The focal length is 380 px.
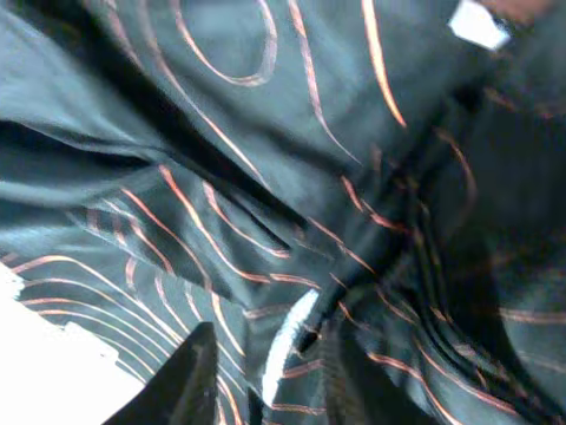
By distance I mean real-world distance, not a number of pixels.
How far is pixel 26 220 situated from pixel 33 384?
111 mm

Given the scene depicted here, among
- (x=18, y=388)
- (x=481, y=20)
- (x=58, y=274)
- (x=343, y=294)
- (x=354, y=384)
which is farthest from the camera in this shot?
(x=18, y=388)

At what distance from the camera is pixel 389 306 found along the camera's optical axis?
5.25 inches

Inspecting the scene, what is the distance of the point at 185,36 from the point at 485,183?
0.367 feet

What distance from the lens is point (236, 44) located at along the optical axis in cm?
12.8

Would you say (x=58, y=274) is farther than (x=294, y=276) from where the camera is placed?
Yes

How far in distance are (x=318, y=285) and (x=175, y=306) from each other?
0.071 metres

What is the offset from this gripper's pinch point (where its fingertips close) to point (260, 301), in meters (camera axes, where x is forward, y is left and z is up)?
(0.049, 0.004, 0.001)

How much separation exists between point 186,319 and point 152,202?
6.1 cm

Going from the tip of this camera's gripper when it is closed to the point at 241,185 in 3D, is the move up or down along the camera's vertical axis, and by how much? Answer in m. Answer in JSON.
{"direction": "up", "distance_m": 0.044}

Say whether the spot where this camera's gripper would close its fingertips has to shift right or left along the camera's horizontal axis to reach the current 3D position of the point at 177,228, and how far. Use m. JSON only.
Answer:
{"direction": "left", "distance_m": 0.034}

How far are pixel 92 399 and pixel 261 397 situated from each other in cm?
10.3

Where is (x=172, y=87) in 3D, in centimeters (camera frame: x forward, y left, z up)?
(13.8, 4.1, 4.6)

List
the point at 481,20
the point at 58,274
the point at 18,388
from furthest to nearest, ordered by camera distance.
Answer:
the point at 18,388, the point at 58,274, the point at 481,20

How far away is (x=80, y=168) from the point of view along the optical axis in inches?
5.42

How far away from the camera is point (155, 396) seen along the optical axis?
0.061 metres

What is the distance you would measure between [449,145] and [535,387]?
0.270 feet

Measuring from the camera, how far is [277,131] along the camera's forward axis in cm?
13.3

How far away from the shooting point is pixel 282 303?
0.141 meters

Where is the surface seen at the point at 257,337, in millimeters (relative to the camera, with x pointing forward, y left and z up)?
(150, 10, -49)

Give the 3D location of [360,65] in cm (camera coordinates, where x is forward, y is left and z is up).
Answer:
(12.2, -2.4, 4.7)

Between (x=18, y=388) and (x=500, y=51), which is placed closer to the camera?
(x=500, y=51)

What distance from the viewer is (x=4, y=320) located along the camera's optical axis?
19.5cm

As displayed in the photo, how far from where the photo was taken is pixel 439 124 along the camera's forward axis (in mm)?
121

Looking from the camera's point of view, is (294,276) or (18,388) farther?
(18,388)

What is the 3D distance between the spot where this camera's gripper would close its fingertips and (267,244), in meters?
0.046

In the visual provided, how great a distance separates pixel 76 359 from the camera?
191 mm
